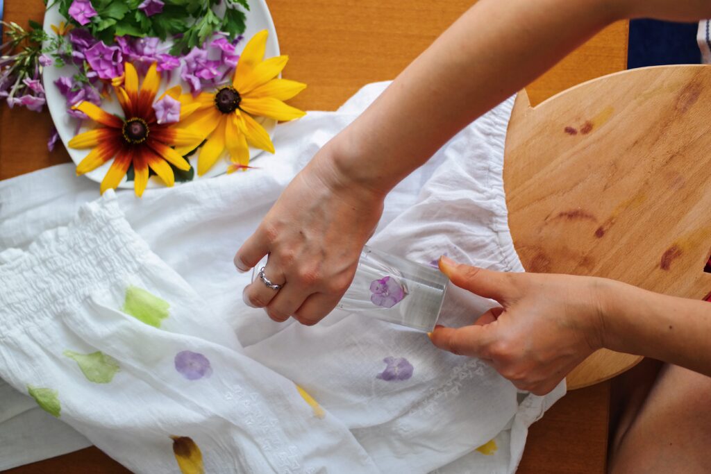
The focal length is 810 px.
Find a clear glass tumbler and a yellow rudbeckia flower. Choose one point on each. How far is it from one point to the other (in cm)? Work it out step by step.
Clear glass tumbler: at (392, 290), depth ≈ 56.8 cm
Yellow rudbeckia flower: at (241, 108), depth ≈ 59.9 cm
Difference in the image plane ≈ 17.2 cm
Depth difference = 59.9 − 56.8 = 3.1 cm
Distance = √(difference in the image plane² + depth difference²) = √(17.2² + 3.1²) = 17.5 cm
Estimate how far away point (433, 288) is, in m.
0.575
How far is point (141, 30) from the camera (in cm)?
58.6
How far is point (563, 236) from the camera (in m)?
0.592
